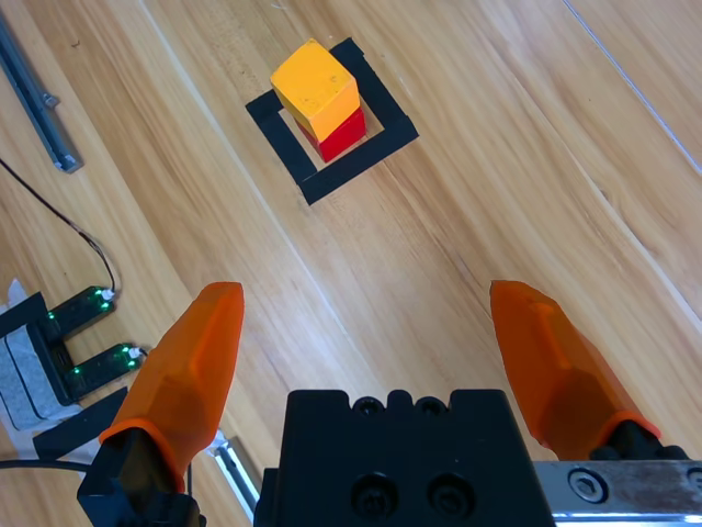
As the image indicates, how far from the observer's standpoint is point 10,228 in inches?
14.27

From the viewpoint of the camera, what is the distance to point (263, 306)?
1.101 ft

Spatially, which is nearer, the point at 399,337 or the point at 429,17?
the point at 399,337

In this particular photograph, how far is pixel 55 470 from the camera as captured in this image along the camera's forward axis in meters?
0.339

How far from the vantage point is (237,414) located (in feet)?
1.081

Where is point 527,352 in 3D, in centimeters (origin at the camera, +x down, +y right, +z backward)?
(2.2, 4.9, -12.0)

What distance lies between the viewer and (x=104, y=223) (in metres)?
0.355

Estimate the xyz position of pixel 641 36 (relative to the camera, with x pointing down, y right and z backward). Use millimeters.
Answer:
(-181, 223, -326)

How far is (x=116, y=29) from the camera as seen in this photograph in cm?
37.1

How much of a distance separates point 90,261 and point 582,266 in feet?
1.275

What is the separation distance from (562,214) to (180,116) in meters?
0.315

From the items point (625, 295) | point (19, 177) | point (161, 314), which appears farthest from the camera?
point (19, 177)

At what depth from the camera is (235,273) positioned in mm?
340

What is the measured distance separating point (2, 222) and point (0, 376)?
0.130 metres

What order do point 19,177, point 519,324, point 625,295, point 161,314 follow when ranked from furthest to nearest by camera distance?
point 19,177 > point 161,314 > point 625,295 > point 519,324

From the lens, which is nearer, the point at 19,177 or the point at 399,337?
the point at 399,337

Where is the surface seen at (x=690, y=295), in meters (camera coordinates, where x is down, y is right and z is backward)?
(0.017, 0.245, -0.306)

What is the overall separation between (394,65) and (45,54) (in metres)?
0.307

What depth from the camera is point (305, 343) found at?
0.330 meters

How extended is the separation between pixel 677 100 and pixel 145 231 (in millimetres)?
426

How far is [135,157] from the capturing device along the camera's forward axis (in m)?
0.358

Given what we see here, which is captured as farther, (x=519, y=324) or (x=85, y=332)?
(x=85, y=332)

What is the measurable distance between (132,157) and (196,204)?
0.072m
